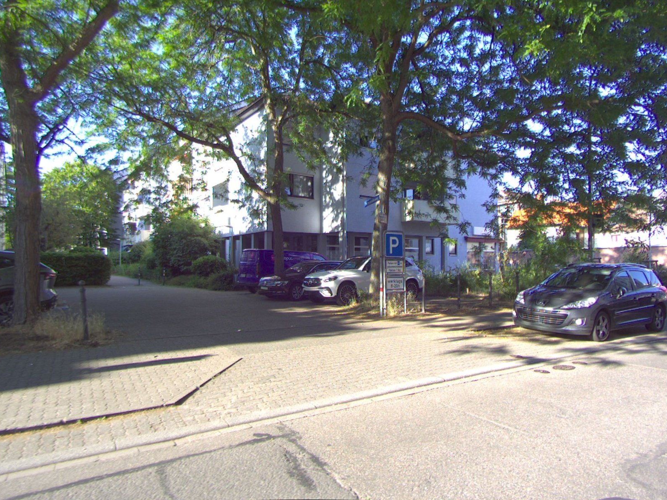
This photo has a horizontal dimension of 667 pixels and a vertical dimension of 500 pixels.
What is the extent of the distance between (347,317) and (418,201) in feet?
51.0

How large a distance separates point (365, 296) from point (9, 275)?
8.75m

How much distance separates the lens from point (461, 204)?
3219cm

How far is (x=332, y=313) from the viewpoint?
10.9 metres

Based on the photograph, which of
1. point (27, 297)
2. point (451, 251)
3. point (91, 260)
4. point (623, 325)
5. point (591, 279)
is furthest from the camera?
point (451, 251)

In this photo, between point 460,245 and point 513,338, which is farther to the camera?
point 460,245

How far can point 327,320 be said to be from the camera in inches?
385

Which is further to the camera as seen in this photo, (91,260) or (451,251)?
(451,251)

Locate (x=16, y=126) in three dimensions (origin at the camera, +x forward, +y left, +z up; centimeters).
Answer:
(714, 574, 215)

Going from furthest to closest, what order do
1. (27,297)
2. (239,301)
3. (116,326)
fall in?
(239,301), (116,326), (27,297)

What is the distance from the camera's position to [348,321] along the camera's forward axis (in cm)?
957

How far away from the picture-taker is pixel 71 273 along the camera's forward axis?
21.1 metres

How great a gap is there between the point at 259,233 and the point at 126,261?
67.6 ft

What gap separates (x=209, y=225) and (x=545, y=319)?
71.9 ft

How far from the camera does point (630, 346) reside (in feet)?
25.0

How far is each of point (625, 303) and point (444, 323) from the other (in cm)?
380

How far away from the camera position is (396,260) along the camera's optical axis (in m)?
11.0

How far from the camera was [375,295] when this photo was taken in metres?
12.4

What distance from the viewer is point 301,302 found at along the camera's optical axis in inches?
526

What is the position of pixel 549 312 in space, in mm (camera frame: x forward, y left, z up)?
(8582, -4367, -1220)

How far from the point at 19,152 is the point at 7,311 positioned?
3149mm

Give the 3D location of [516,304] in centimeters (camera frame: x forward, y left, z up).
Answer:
(910, -394, -113)
